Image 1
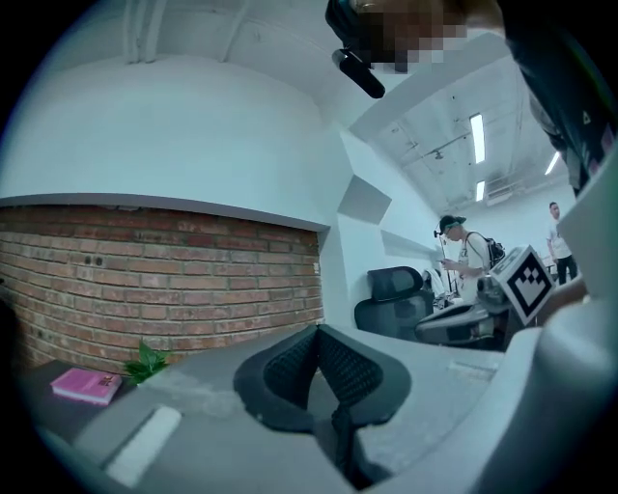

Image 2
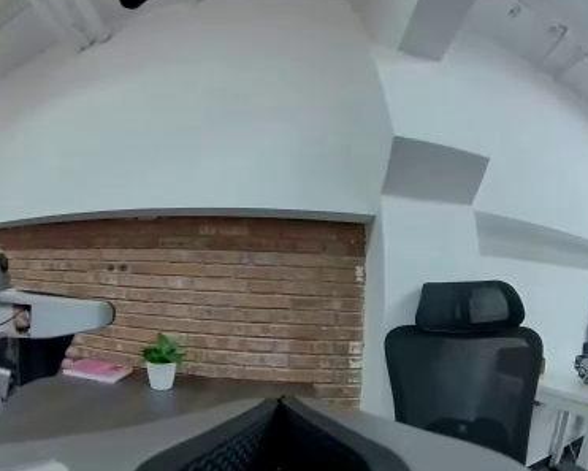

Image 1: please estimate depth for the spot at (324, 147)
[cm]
82.0
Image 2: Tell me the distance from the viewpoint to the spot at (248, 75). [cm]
105.3
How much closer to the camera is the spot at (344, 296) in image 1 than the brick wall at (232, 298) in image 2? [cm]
25.0
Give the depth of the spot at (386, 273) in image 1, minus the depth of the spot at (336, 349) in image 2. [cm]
-17.6
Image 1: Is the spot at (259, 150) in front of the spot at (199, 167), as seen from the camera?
no
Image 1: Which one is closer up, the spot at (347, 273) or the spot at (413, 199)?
spot at (347, 273)
